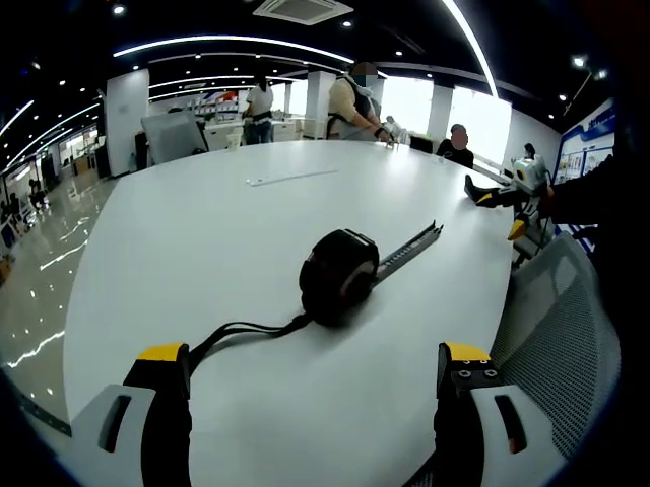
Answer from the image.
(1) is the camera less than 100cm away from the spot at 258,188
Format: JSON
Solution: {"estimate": true}
